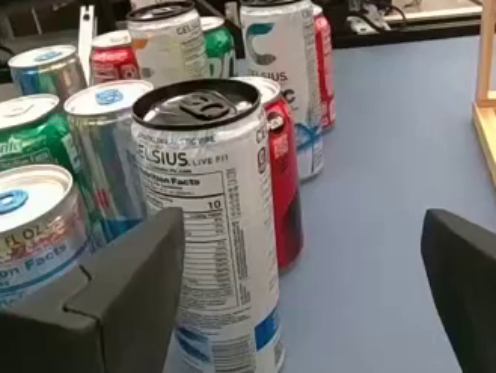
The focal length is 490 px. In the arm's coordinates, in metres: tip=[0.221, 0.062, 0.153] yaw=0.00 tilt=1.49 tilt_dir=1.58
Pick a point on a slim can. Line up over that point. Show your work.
Slim can: at (11, 225)
Spot straight below the gripper: below the image
Gap right in the image: about -0.113 m
Gap up in the image: about 0.062 m
Image right, in the arm's axes = (cos(yaw), sin(yaw)) = (cos(0.00), sin(0.00)) = (1.000, 0.000)
Image up, in the arm's axes = (-sin(yaw), cos(yaw)) = (0.000, 1.000)
Move = gap right * image right + gap up * image up = -0.113 * (1.000, 0.000) + 0.062 * (0.000, 1.000) = (-0.113, 0.062) m
Target = tip + move = (0.221, 0.062) + (-0.113, 0.062) = (0.108, 0.124) m
Length of the move = sqrt((-0.113)^2 + 0.062^2) = 0.129 m
Lined up already (within 0.02 m)? 0.129 >= 0.02, so no
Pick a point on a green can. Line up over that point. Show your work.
Green can: at (219, 38)
Spot straight below the gripper: below the image
Gap right in the image: about -0.064 m
Gap up in the image: about 0.369 m
Image right, in the arm's axes = (cos(yaw), sin(yaw)) = (cos(0.00), sin(0.00)) = (1.000, 0.000)
Image up, in the arm's axes = (-sin(yaw), cos(yaw)) = (0.000, 1.000)
Move = gap right * image right + gap up * image up = -0.064 * (1.000, 0.000) + 0.369 * (0.000, 1.000) = (-0.064, 0.369) m
Target = tip + move = (0.221, 0.062) + (-0.064, 0.369) = (0.157, 0.431) m
Length of the move = sqrt((-0.064)^2 + 0.369^2) = 0.375 m
Lined up already (within 0.02 m)? 0.375 >= 0.02, so no
